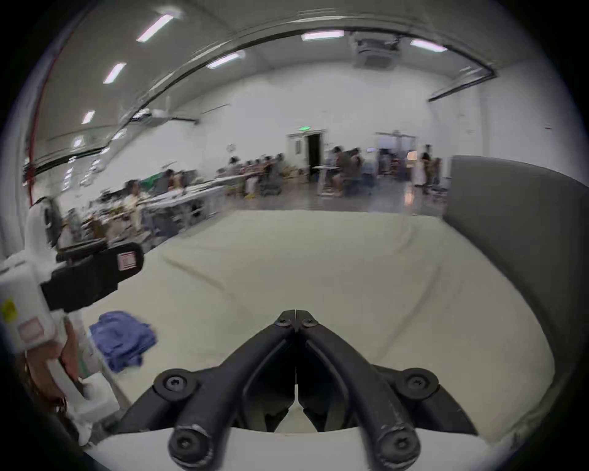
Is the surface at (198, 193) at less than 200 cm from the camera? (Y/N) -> Y.
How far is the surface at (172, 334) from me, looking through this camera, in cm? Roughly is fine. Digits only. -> 37
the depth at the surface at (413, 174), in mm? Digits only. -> 5729
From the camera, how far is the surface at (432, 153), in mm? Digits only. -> 5077
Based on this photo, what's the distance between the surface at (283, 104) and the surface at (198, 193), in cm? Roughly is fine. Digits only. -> 674
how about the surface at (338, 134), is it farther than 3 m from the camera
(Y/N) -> Y.
